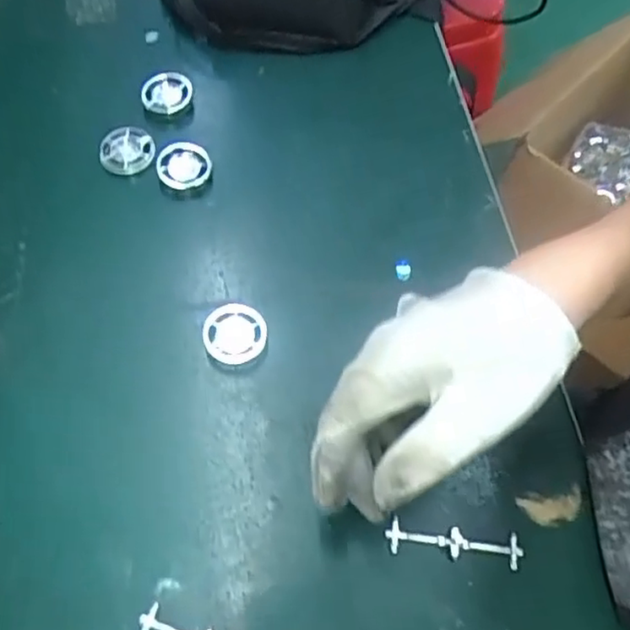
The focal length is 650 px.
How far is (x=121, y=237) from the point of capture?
1.472ft

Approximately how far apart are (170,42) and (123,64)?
48mm

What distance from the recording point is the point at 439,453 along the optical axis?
0.935 feet

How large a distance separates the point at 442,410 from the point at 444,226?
0.232 metres

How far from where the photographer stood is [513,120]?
1.248 m

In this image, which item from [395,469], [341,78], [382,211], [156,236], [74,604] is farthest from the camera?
[341,78]

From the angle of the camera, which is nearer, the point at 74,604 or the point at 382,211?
the point at 74,604

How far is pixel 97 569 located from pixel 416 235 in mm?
312

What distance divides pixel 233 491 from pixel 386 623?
107mm

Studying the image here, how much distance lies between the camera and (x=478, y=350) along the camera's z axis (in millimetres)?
297

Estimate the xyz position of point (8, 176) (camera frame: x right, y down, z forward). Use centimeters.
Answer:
(-22.6, -10.2, 46.8)

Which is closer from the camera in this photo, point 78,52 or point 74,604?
point 74,604

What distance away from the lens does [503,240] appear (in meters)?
0.482

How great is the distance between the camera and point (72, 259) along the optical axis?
43.8 cm

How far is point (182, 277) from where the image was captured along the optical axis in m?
0.435

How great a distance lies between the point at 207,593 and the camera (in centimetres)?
33.8

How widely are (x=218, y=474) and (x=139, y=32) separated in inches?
15.51

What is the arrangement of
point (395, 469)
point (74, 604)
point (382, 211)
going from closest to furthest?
1. point (395, 469)
2. point (74, 604)
3. point (382, 211)

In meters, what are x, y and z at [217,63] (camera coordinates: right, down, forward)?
(-0.085, -0.216, 0.564)

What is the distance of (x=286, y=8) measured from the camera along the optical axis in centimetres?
53.9

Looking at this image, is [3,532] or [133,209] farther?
[133,209]

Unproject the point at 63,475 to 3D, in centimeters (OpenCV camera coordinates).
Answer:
(-14.7, 9.4, 36.8)

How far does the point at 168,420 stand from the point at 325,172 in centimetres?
23.0
